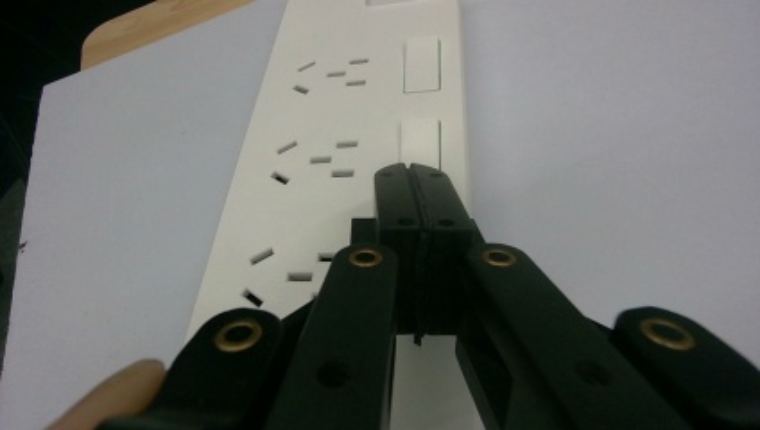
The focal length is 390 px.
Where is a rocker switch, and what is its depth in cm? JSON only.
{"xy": [422, 142], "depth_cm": 13.9}
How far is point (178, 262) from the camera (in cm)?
16.3
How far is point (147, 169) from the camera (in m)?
0.195
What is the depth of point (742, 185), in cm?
13.4
